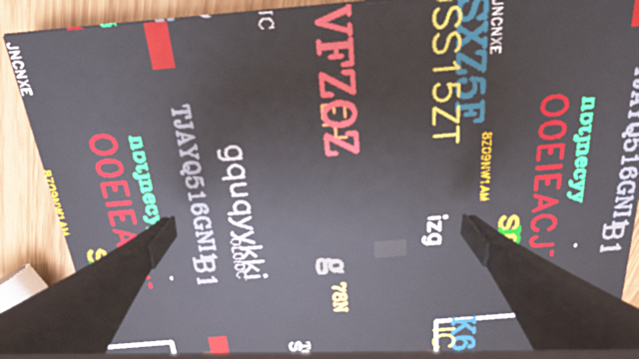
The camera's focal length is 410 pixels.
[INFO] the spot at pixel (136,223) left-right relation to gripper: left
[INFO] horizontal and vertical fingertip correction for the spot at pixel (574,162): 4.2 inches to the right; 0.8 inches up
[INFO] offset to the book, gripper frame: 0.4 inches to the right; 0.7 inches up; 0.7 inches forward
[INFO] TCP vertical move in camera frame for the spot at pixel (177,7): up
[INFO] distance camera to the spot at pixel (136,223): 7.0 inches
